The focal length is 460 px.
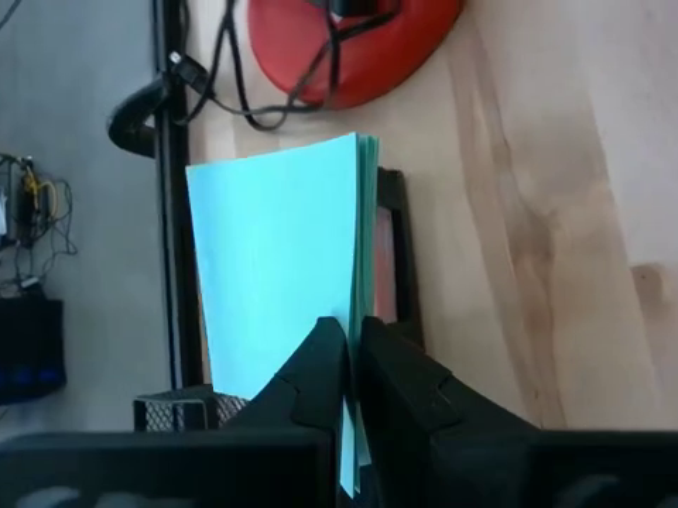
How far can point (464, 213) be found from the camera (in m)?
0.228

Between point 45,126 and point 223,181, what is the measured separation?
3012 mm

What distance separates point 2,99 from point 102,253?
1.867 m

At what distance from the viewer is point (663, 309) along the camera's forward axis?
180 millimetres

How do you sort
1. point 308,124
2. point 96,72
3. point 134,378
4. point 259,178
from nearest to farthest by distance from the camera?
point 259,178, point 308,124, point 134,378, point 96,72

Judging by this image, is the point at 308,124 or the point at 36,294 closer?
the point at 308,124

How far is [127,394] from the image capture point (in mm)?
1859

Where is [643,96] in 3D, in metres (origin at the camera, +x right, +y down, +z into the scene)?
(0.121, -0.063, 0.190)

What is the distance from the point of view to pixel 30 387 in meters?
2.059

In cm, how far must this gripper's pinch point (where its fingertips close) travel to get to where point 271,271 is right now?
2.6

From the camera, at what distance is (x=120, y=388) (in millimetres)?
1891

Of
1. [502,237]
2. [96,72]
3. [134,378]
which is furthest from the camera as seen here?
[96,72]

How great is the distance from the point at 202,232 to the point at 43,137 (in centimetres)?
302.0

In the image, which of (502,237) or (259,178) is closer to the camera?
(259,178)

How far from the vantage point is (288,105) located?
266 millimetres

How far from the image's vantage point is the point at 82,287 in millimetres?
2145

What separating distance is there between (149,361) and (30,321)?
84.2cm

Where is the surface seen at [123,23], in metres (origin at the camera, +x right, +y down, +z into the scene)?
(-1.019, -1.093, 2.091)

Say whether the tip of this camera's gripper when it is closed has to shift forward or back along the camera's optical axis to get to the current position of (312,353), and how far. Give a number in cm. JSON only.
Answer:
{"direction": "back", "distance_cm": 2.6}

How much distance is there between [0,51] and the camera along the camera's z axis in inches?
120.43

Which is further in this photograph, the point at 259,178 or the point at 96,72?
the point at 96,72

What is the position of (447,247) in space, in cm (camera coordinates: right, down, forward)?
(5.3, -0.3, 23.2)

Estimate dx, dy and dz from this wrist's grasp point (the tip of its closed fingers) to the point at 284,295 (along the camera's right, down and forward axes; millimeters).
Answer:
(-16, -10, 5)

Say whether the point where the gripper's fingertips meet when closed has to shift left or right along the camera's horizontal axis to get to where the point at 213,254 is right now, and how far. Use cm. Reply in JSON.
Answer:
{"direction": "left", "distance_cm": 3.8}

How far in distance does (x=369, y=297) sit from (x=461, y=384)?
3.7cm

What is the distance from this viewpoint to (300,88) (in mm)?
254

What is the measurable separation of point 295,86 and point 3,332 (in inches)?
95.01
